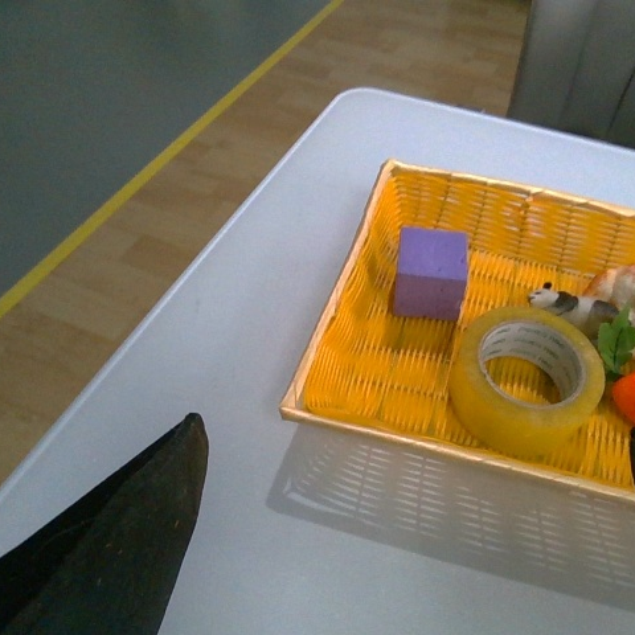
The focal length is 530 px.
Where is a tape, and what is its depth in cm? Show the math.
Pixel: (515, 426)
Edges: (462, 340), (584, 421)
Size in the image = sqrt((584 - 462)^2 + (421 - 340)^2) = 146 px
Real size ≈ 10.4 cm
Distance from the camera = focal length * real size / size in the image = 530 * 10.4 / 146 = 37.8 cm
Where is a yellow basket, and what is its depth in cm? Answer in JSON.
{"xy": [373, 369], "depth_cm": 45.1}
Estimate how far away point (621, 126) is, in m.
1.091
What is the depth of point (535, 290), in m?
0.510
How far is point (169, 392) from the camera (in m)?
0.442
